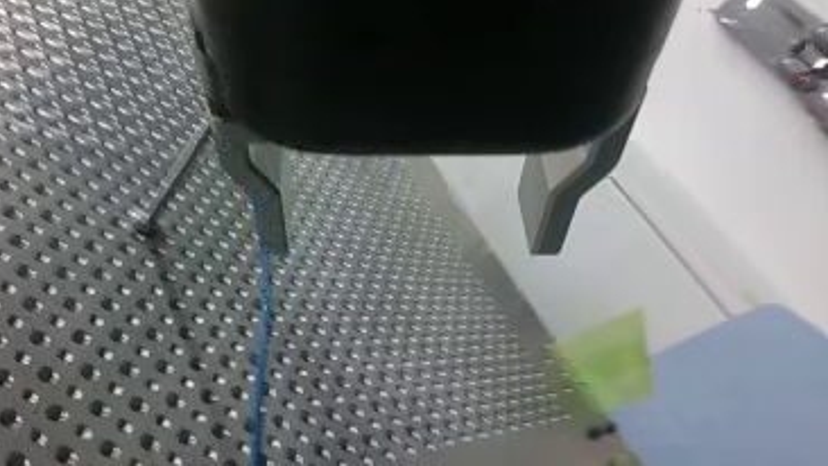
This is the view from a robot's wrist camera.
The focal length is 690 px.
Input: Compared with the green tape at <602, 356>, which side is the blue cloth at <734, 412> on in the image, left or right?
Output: right
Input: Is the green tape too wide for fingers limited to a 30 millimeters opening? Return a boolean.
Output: true
